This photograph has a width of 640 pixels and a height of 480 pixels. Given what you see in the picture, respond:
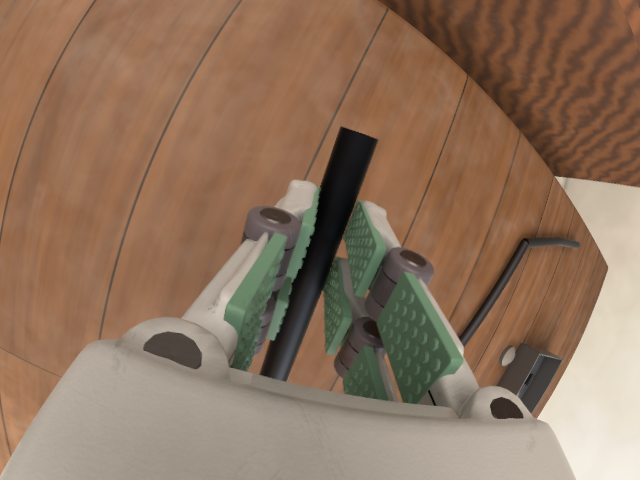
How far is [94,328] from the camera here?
23.0cm

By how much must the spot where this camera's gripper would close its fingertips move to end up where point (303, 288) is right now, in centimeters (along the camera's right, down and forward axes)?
(-0.8, 1.5, 1.6)

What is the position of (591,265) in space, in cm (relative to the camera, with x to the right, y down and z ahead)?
(68.2, 6.4, 56.7)

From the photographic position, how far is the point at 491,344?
1.446 feet

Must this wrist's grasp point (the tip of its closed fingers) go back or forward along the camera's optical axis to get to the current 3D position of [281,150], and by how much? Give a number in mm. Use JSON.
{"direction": "forward", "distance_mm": 133}

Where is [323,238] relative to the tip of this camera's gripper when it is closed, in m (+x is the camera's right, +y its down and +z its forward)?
(0.001, -0.009, 0.007)

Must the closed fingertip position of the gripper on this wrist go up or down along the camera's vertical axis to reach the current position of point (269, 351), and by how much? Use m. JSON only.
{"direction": "down", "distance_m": 0.055}

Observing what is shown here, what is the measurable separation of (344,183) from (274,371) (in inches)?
4.41

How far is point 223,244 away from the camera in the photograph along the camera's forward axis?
10.28 inches

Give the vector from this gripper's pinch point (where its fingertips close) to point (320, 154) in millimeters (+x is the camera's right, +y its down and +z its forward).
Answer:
(0, -86, 146)

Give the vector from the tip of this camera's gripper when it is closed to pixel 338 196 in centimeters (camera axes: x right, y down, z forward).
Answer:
(0.7, -2.6, 0.0)

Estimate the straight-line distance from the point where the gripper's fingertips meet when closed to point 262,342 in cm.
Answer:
4.3

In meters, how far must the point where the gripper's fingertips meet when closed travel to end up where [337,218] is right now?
0.019

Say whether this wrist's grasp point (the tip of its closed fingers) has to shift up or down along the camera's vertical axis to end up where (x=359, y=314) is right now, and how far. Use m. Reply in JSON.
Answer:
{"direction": "down", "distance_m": 0.020}

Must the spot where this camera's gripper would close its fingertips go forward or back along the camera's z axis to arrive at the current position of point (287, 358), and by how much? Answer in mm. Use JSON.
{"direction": "forward", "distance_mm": 33}

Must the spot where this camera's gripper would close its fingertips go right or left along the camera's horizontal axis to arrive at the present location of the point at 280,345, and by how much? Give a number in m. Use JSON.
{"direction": "left", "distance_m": 0.022}

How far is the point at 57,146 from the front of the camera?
0.619ft

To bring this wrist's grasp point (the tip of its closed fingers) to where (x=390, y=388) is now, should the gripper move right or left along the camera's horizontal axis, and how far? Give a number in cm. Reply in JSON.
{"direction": "right", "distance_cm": 2.0}
